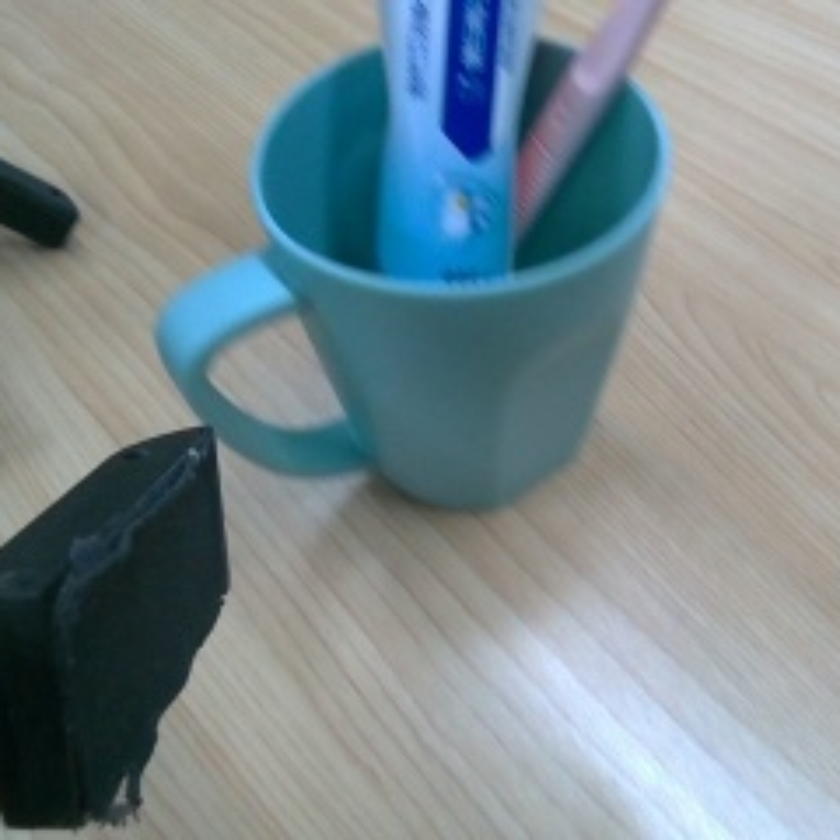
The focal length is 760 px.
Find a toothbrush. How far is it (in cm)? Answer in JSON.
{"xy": [593, 78], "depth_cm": 16.7}
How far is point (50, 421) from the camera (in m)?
0.246
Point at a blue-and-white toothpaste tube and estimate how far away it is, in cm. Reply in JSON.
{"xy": [460, 43], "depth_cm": 14.9}
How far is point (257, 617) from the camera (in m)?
0.208
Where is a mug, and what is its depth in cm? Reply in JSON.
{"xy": [463, 362], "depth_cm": 15.7}
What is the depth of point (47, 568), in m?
0.064
